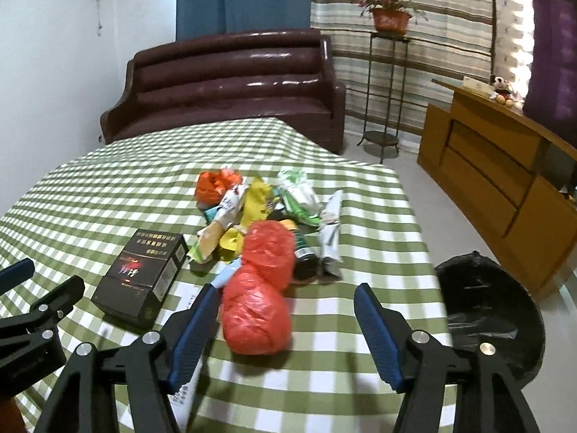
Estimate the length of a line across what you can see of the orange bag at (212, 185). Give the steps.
Real span ~ 5.0 cm
Edge pixels: (196, 200), (230, 169)
Span in the image = sqrt((230 - 196)**2 + (200 - 169)**2) = 46 px
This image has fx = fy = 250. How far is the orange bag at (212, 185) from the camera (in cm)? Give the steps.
Distance from the camera = focal length * real span / span in the image = 250 * 5.0 / 46 = 27.2 cm
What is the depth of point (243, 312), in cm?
13.1
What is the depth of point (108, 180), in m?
0.343
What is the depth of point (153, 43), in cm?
170.2
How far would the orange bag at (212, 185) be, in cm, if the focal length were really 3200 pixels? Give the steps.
Distance from the camera = focal length * real span / span in the image = 3200 * 5.0 / 46 = 347.8 cm
